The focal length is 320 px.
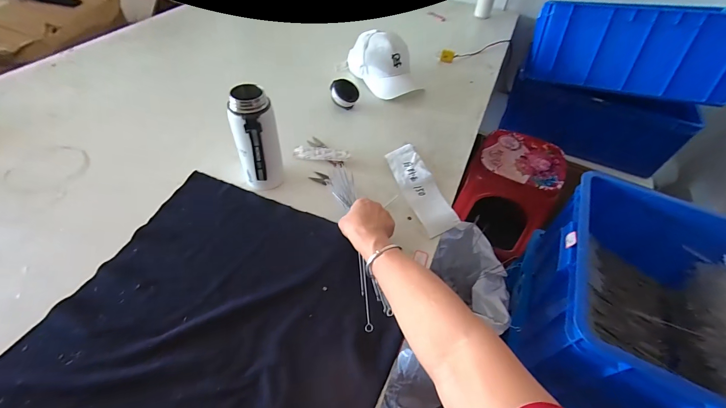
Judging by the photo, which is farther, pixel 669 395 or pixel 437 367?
pixel 669 395

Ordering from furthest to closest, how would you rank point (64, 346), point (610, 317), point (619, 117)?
point (619, 117), point (610, 317), point (64, 346)

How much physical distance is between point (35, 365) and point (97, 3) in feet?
4.851

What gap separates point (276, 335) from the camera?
45.8 cm

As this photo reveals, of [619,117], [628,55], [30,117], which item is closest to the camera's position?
[30,117]

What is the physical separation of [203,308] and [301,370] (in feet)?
0.575

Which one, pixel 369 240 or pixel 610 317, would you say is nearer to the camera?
pixel 369 240

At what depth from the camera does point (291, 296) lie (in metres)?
0.498

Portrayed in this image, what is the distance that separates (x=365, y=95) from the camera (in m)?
0.889

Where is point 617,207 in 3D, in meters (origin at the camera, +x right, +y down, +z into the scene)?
(0.611, 0.008, 0.768)

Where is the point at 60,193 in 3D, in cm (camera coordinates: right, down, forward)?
(-57.0, -2.0, 60.4)

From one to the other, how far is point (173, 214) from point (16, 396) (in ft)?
0.985

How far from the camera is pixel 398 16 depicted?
52.06 inches

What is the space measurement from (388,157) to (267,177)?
0.267 metres

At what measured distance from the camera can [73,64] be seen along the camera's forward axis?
3.054 ft

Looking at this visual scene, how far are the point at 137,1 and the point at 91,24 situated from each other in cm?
25.3

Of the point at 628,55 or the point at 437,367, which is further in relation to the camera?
the point at 628,55

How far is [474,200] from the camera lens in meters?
1.164

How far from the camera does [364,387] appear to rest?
41.8 centimetres

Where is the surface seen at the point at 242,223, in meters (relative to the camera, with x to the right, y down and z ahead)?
(-0.220, 0.035, 0.583)

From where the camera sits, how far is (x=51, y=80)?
2.830 feet

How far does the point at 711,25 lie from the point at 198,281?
1.615m

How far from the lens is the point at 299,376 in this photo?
0.425 metres
